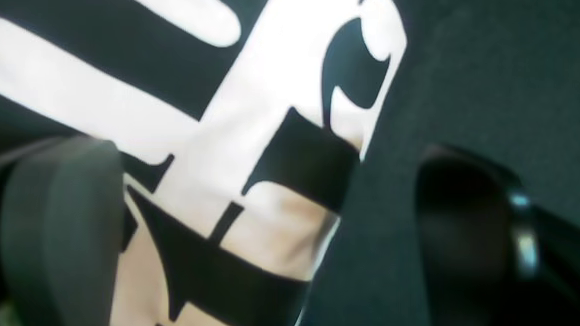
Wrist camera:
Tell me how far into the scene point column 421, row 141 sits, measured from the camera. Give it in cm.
Approximately 17.3cm.
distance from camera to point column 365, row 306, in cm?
Roughly 17.5cm.
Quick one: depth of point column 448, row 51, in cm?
Looks like 17.1cm.
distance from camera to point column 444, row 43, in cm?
Depth: 17.1cm.
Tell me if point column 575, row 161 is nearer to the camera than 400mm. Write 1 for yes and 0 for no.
1
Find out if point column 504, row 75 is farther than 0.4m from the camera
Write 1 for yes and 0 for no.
0
